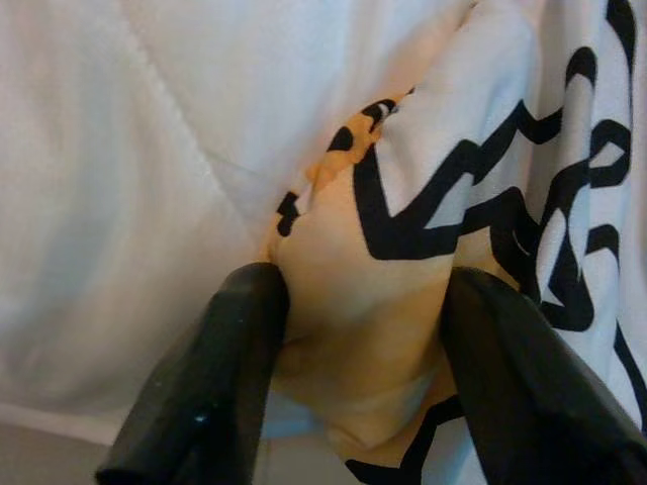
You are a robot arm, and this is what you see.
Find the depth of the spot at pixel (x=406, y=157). 3 inches
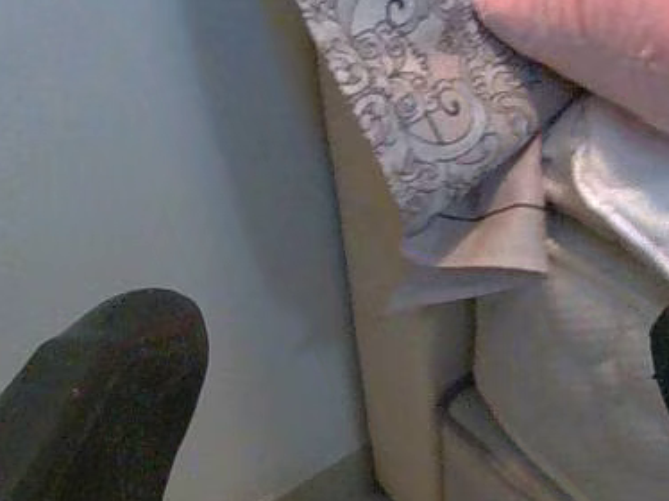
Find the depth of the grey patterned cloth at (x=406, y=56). 20 inches
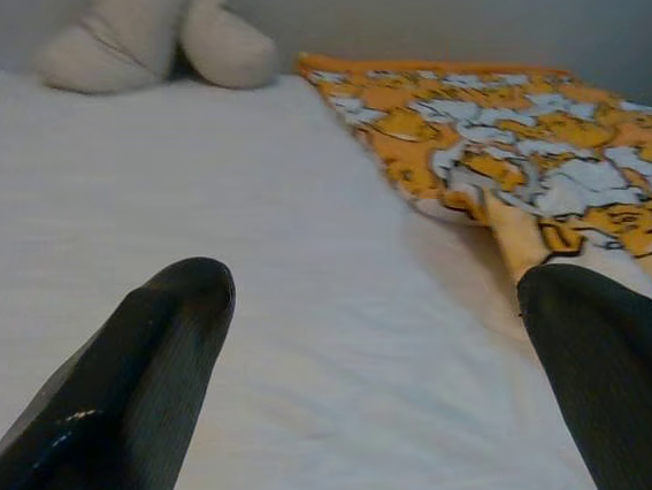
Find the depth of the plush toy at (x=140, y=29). 36 inches
